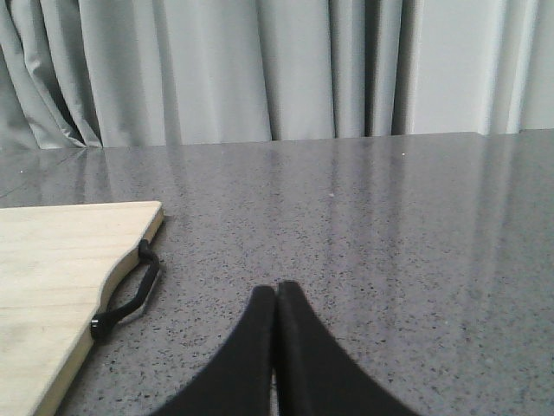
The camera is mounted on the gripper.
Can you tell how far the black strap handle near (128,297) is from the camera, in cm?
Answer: Looks like 30.0cm.
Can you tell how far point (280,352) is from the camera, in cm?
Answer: Looks like 9.7cm.
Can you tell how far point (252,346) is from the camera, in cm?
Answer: Looks like 8.3cm.
